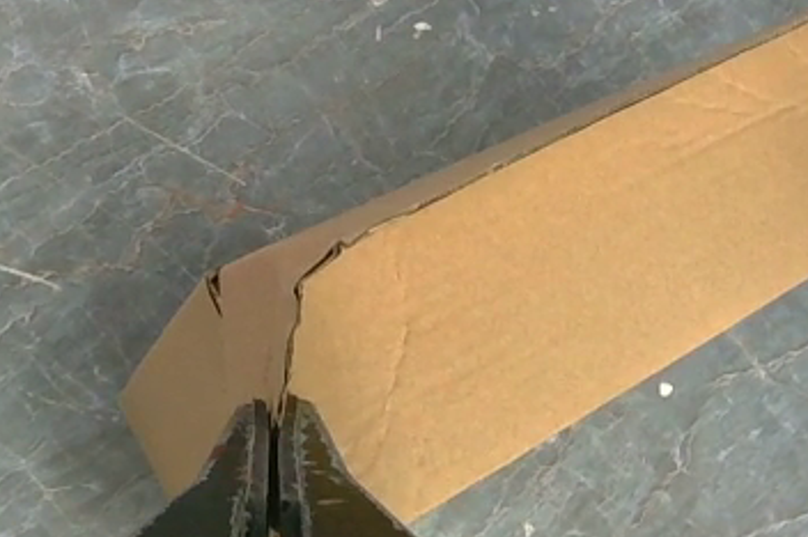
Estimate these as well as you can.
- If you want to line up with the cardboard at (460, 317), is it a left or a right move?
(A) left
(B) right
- B
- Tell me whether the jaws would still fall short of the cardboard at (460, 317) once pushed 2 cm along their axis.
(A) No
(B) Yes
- B
